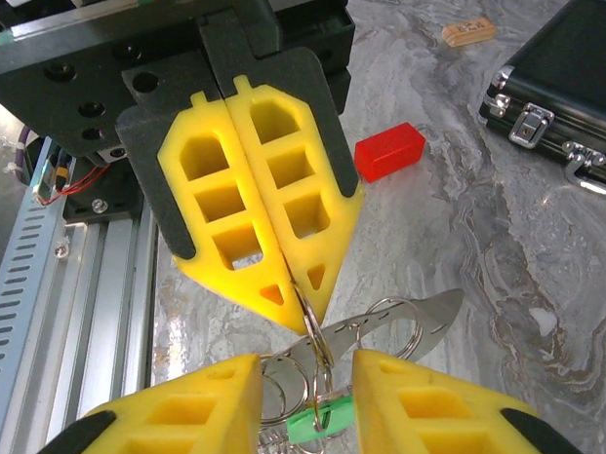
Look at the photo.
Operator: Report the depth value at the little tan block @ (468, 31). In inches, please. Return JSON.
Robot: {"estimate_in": 19.0}
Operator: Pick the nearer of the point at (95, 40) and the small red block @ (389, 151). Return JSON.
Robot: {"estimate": "point at (95, 40)"}
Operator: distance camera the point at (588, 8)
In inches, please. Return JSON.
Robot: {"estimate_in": 15.8}
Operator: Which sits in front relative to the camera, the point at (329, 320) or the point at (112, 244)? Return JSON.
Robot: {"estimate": "point at (329, 320)"}
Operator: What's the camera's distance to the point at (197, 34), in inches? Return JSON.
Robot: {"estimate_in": 3.8}
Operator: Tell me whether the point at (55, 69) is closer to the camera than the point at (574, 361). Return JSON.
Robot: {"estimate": true}
